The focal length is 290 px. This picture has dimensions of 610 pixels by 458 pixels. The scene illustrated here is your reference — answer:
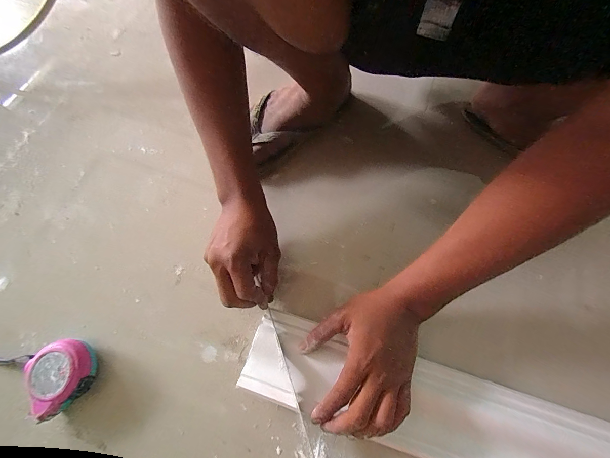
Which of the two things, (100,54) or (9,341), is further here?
(100,54)

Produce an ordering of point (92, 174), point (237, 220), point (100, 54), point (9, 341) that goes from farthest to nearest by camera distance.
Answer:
1. point (100, 54)
2. point (92, 174)
3. point (9, 341)
4. point (237, 220)

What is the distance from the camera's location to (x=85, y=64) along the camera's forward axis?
533mm

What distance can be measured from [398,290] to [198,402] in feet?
0.865

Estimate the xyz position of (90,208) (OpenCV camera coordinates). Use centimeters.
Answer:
(-31.7, -3.0, 42.2)

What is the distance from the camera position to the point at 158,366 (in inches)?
13.64

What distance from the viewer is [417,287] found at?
302mm

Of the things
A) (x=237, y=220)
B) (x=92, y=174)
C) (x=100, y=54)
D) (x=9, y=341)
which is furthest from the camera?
(x=100, y=54)

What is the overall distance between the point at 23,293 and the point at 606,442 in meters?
0.760

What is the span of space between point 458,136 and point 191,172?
435mm

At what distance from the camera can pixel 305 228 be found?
1.354 feet

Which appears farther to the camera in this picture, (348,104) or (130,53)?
(130,53)

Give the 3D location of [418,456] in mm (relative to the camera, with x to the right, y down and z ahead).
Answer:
(125, 249, 312)

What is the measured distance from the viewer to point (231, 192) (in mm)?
336

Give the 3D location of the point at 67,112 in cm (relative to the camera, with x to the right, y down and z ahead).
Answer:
(-41.0, -20.1, 49.2)

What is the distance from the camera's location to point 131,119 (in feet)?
1.598

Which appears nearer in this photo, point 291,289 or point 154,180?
point 291,289

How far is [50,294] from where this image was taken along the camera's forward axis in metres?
0.379

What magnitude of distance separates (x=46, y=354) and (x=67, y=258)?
0.434ft

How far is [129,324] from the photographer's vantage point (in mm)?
364

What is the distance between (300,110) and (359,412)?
1.242 ft

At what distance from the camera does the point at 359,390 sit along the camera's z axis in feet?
0.934

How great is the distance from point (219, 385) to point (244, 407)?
1.54 inches
